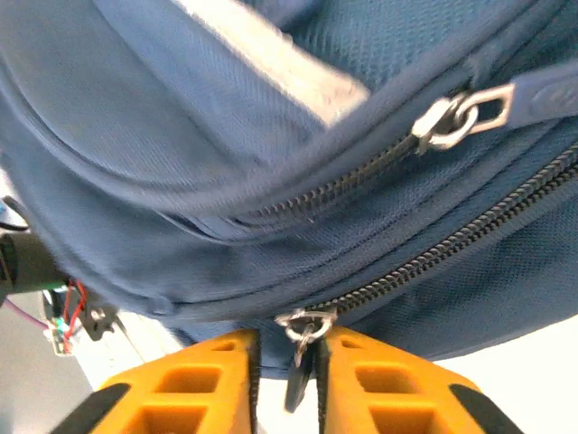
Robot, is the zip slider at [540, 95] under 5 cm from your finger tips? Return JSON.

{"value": false}

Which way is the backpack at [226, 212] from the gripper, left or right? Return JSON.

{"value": "left"}

